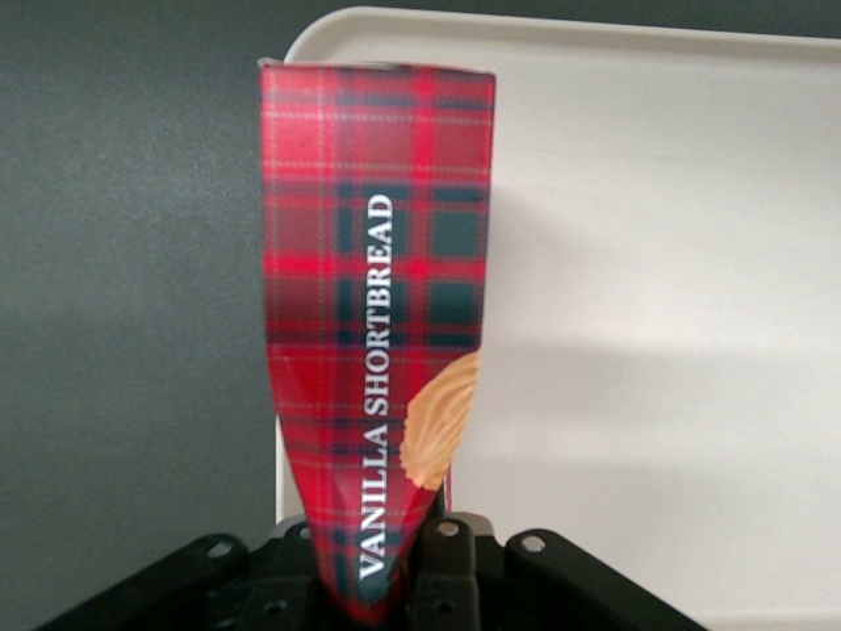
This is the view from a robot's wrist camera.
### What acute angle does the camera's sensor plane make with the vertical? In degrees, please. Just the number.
84

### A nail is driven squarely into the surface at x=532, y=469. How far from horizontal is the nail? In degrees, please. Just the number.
89

